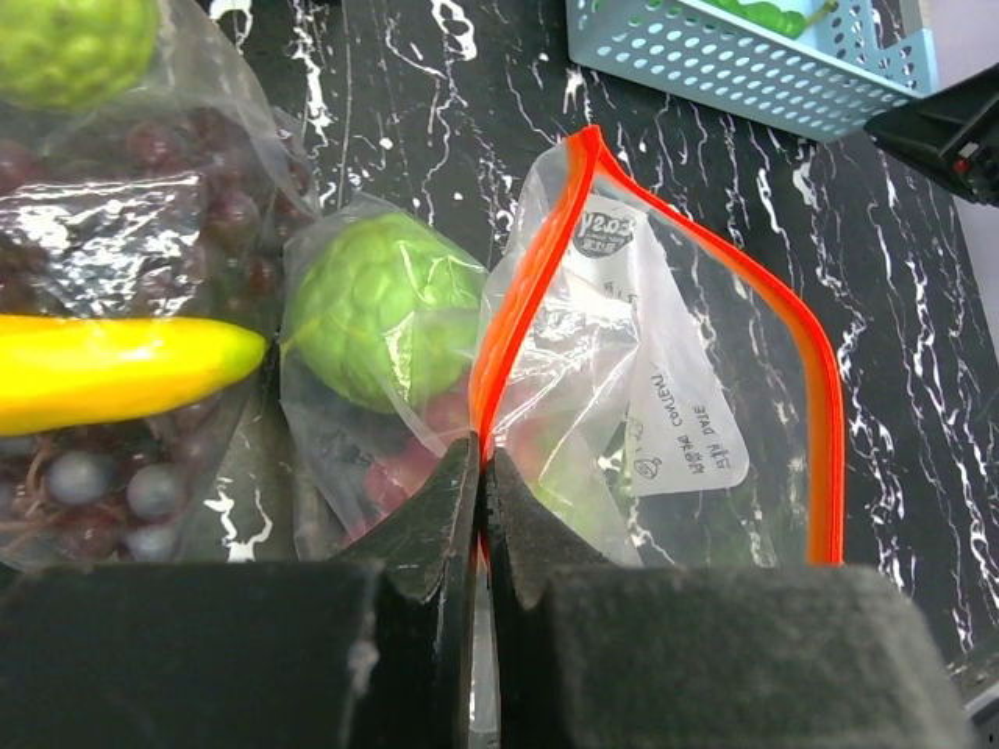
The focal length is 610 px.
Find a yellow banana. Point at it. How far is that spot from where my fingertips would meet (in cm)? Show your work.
Where the fingertips would meet: at (480, 456), depth ≈ 14.9 cm
Yellow banana: at (71, 373), depth ≈ 18.6 cm
Ahead = object depth − fingertip depth = 18.6 − 14.9 = 3.7 cm
Right of the fingertips ≈ -12.7 cm
Down from the fingertips ≈ -2.0 cm
Straight-line distance = √(ahead² + right² + down²) = √(3.7² + (-12.7)² + (-2.0)²) = 13.4 cm
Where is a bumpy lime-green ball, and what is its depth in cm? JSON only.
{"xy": [71, 53], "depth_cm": 22.0}
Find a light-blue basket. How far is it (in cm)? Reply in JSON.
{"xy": [814, 86], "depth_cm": 42.9}
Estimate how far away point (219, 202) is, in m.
0.21
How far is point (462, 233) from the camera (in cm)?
34.9
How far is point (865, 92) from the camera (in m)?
0.44
